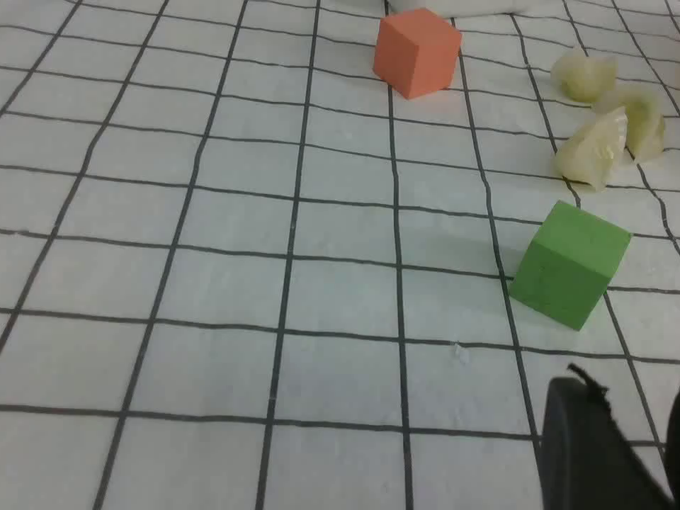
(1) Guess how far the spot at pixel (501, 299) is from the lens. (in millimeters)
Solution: 283 millimeters
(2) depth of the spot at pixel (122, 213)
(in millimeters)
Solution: 293 millimeters
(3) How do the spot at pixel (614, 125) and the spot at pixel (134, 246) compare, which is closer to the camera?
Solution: The spot at pixel (134, 246)
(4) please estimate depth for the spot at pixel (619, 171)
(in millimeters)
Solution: 371 millimeters
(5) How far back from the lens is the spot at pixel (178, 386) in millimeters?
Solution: 233 millimeters
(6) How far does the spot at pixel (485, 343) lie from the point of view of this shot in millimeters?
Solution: 264 millimeters
